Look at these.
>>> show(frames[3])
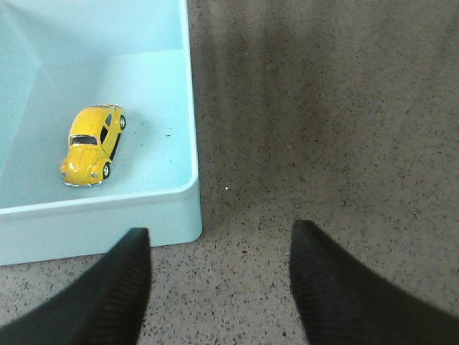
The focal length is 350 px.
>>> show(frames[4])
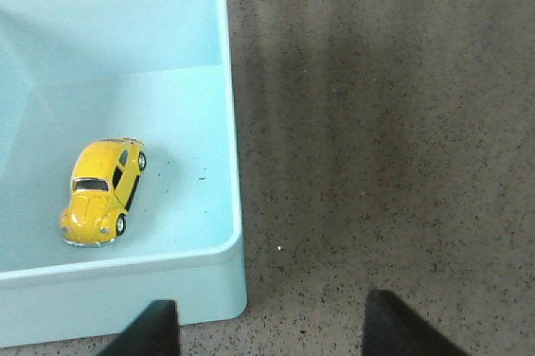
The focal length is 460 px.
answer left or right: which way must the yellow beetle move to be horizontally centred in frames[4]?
right
